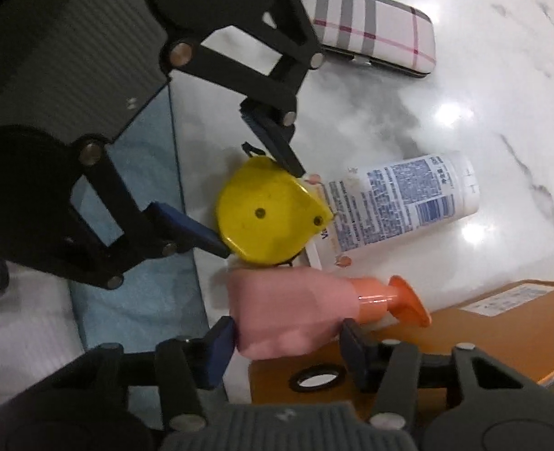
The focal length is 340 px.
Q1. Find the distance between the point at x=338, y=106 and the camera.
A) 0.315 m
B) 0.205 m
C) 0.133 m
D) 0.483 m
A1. B

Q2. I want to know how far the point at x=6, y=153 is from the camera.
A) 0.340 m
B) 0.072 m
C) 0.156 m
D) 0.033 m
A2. B

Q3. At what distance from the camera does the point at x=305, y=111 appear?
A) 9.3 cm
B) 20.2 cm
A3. B

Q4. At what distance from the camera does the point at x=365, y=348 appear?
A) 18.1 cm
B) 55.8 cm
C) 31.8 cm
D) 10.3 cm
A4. D

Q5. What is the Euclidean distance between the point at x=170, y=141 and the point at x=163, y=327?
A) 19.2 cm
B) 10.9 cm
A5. B

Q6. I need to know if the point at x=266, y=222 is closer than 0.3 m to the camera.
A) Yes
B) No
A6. A

